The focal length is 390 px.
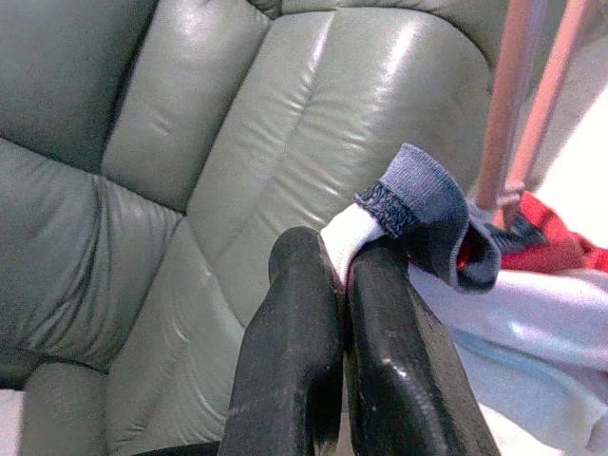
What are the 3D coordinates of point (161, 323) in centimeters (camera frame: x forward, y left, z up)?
(83.0, 31.8, -20.9)

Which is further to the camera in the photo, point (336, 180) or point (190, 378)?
point (190, 378)

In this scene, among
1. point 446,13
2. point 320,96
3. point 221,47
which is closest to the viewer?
point 446,13

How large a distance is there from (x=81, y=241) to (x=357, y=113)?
0.738m

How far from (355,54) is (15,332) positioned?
99.5 centimetres

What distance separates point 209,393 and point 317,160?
1.389ft

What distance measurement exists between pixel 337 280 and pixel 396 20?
1.802 ft

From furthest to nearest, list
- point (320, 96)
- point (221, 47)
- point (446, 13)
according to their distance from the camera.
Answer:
point (221, 47) → point (320, 96) → point (446, 13)

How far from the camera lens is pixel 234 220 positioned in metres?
0.723

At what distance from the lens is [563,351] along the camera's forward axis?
113 millimetres

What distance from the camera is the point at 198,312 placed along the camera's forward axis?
2.402 feet

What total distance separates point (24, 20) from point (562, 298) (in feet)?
3.339

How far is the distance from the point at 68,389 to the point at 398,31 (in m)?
1.076

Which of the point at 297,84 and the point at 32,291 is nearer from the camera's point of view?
the point at 297,84

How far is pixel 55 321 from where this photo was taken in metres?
0.921

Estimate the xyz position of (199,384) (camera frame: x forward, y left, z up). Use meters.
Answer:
(0.651, 0.184, -0.269)

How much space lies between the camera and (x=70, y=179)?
90.4 centimetres

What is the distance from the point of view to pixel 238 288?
639mm

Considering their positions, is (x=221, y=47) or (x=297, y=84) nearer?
(x=297, y=84)

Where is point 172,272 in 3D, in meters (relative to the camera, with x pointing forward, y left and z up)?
(0.876, 0.308, -0.102)

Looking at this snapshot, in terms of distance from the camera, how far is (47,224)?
874 millimetres

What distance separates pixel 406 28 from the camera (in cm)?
51.2

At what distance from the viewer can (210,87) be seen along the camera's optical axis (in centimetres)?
85.8
